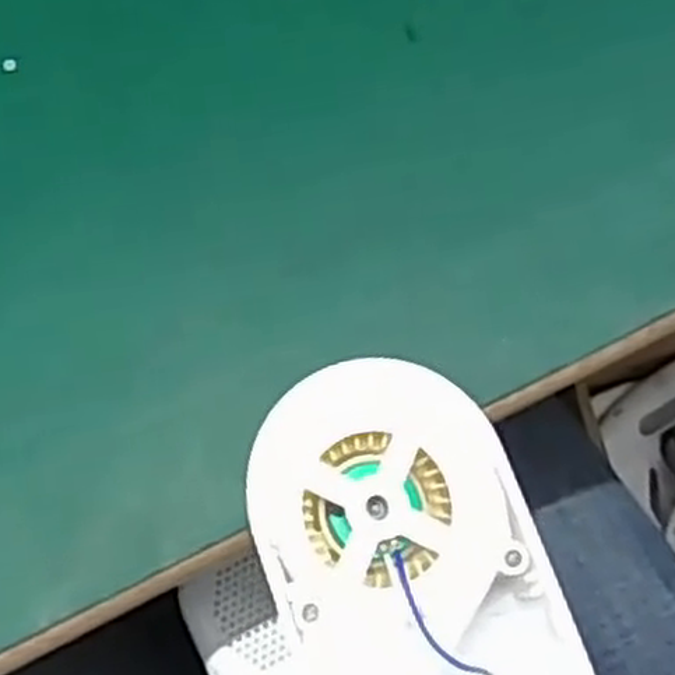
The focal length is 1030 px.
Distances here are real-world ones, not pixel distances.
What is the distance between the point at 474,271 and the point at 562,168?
4.8cm

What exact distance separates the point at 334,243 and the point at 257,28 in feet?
0.27

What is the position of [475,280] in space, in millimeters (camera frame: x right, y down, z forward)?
(41, -17, 310)

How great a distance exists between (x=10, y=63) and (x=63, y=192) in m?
0.05

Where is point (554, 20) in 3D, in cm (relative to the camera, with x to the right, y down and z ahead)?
(7.3, -10.6, 34.0)

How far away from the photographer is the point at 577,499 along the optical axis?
1.494 feet

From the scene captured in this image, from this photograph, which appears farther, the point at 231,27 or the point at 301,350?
the point at 231,27

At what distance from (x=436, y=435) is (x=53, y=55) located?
20.0 cm

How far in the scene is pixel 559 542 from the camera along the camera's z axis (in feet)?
1.46

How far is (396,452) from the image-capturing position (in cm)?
20.0

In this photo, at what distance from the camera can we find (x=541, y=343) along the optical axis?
0.993ft

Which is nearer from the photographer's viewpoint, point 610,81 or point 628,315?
point 628,315

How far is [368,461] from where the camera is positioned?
0.20m

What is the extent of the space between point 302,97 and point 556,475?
21.4 cm

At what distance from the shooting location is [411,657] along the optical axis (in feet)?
0.65

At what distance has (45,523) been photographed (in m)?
0.28

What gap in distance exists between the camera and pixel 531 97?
333mm

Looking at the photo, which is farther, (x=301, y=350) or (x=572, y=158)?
(x=572, y=158)

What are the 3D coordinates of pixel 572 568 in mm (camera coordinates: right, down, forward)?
(97, 94, 441)

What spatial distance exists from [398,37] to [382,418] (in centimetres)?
17.7

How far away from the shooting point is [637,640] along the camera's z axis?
427 millimetres
